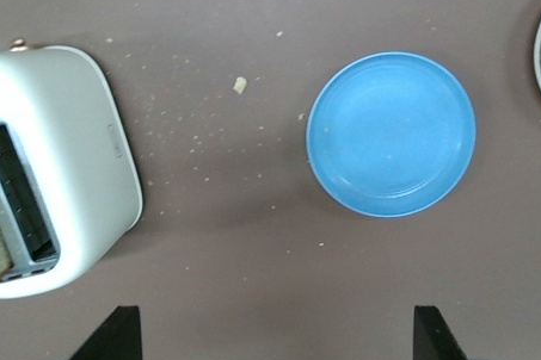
the toaster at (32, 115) camera distance: 39.1 centimetres
L/R offset from the gripper to the blue plate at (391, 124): right: 10.9 centimetres
end effector to the blue plate axial: 39.8 centimetres
sideways move to the toaster: left: 22.4 centimetres
